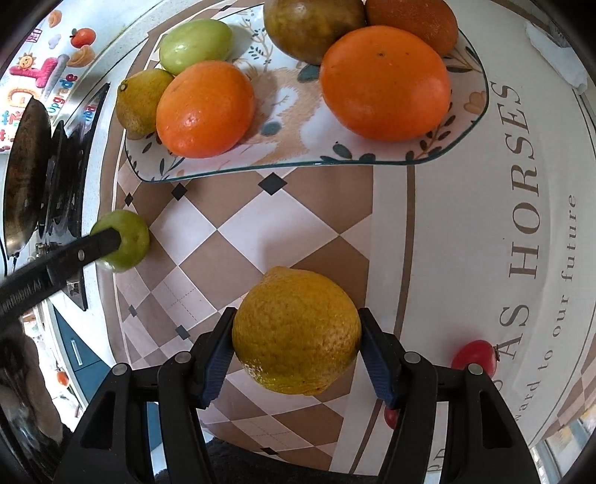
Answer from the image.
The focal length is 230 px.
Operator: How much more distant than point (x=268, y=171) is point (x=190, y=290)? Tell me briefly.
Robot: 1.1 inches behind.
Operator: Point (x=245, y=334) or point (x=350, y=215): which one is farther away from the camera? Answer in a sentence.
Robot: Point (x=350, y=215) lies farther out.
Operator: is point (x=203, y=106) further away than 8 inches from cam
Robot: No
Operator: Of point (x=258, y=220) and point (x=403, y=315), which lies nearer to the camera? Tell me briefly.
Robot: Point (x=403, y=315), by the look of it.
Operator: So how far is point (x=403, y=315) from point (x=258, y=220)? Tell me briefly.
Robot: Estimated: 4.2 inches.
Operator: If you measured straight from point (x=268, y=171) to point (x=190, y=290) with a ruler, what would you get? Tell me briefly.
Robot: Best guess: 4.3 inches.
